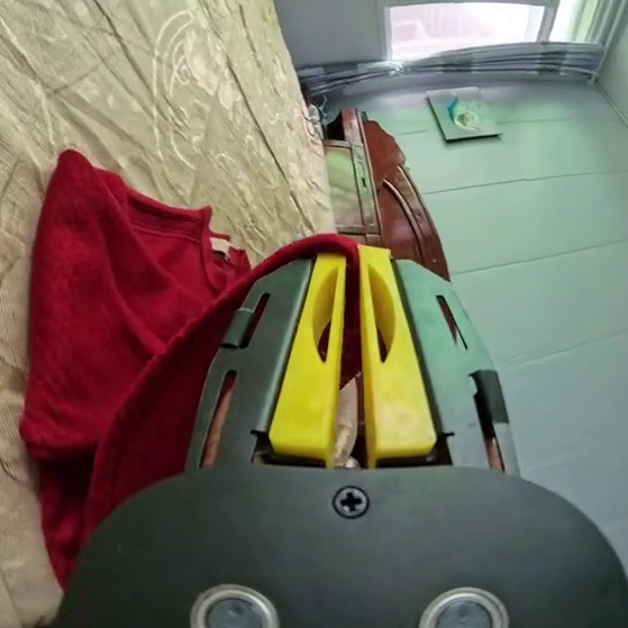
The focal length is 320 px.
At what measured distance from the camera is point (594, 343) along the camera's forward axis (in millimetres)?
1405

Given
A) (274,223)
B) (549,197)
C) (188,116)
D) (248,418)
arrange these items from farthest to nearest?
1. (549,197)
2. (274,223)
3. (188,116)
4. (248,418)

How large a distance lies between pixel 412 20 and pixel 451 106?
76.1 cm

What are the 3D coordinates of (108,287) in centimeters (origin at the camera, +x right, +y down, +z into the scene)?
(-18.3, -1.7, 25.1)

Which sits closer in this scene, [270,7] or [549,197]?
[270,7]

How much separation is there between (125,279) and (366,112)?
2536mm

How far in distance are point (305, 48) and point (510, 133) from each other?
170.3 cm

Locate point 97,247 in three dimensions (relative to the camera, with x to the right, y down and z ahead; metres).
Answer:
(-0.189, -0.049, 0.237)

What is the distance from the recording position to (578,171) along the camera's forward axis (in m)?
1.633

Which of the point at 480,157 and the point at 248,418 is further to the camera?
the point at 480,157

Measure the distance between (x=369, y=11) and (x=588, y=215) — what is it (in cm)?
210.4

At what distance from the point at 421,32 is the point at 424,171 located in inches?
48.19

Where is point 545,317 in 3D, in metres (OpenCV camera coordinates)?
(1.318, 0.069, 1.526)

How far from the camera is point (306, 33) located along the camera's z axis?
1.646 m

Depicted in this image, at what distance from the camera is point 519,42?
159.5 centimetres

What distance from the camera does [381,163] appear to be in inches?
75.73

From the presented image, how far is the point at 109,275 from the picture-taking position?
0.829 ft

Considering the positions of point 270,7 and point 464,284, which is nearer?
point 270,7

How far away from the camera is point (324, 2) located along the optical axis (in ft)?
4.650

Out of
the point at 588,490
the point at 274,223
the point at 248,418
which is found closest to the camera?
the point at 248,418

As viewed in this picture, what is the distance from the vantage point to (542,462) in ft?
4.511

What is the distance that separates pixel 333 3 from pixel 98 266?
2.316 m

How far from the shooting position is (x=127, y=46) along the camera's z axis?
0.269 meters
